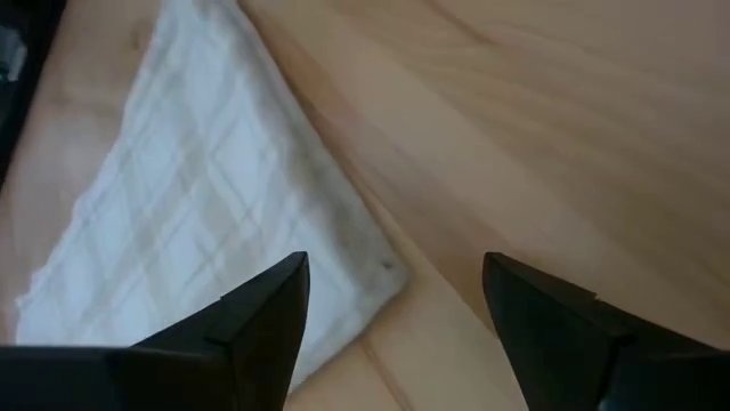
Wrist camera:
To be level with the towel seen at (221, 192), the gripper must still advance 10.6cm.
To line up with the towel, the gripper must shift left.
